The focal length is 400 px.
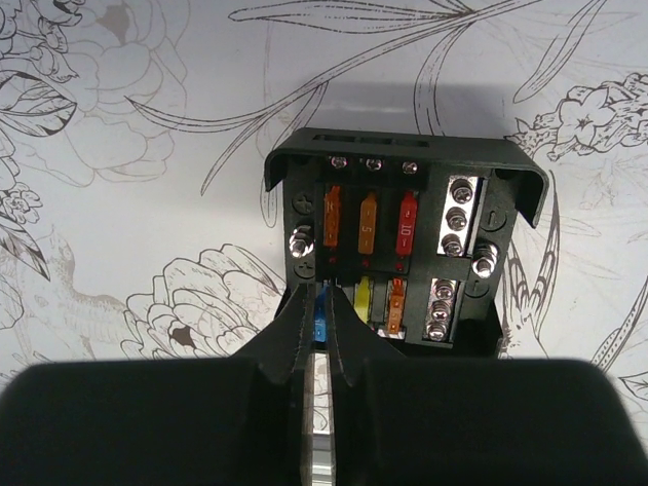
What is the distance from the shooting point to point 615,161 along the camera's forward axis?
143 mm

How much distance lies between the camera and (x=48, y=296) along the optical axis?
0.753ft

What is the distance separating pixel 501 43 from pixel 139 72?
135 mm

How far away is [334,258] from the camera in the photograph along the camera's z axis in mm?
154

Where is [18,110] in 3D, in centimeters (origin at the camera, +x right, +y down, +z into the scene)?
(-13.4, -5.8, 17.6)

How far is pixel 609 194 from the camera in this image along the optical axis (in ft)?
0.487

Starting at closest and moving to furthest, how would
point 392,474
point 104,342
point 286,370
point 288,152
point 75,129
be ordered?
point 392,474, point 286,370, point 288,152, point 75,129, point 104,342

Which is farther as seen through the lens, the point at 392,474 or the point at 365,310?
the point at 365,310

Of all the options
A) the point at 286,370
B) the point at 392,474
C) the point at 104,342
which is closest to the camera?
the point at 392,474

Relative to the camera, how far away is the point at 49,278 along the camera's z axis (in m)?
0.223

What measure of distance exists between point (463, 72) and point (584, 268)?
0.095m

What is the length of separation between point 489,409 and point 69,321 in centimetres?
26.4

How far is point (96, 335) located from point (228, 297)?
9.7cm

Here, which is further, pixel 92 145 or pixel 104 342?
pixel 104 342

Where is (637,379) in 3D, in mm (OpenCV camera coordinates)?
(147, 64, 185)

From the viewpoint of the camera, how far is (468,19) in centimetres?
13.0

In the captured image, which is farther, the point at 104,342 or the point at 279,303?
the point at 104,342

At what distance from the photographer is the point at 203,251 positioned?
19.5 cm

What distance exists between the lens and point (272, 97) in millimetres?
154

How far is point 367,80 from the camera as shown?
5.71 inches

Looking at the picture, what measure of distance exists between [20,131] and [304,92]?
0.134 m

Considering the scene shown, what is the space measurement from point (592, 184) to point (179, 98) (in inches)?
6.39

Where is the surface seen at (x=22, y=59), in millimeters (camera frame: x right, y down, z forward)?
(-124, -75, 164)
